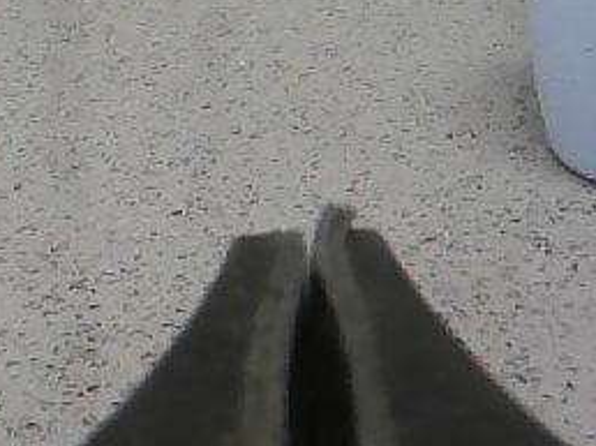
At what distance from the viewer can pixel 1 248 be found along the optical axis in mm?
293

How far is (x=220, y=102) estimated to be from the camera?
14.32 inches

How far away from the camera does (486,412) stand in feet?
0.273

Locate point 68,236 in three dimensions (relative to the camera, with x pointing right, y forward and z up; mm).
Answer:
(-59, 297, -3)

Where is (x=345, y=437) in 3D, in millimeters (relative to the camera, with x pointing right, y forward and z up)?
(4, 89, -16)

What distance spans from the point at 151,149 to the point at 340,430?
25.2 cm

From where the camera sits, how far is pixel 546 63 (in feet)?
1.003

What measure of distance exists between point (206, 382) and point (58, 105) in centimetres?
28.9

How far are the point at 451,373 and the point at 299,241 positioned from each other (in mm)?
33

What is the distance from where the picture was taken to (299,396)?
0.332 feet

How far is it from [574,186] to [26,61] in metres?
0.196

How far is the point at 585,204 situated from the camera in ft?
1.002

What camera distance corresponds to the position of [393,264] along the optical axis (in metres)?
0.110

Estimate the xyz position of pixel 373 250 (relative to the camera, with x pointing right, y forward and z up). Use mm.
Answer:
(7, 113, -3)

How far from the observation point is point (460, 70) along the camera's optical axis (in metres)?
0.381

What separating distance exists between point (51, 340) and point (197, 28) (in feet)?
0.613

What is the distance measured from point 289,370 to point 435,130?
0.836 ft

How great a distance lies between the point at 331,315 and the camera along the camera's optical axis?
101 mm
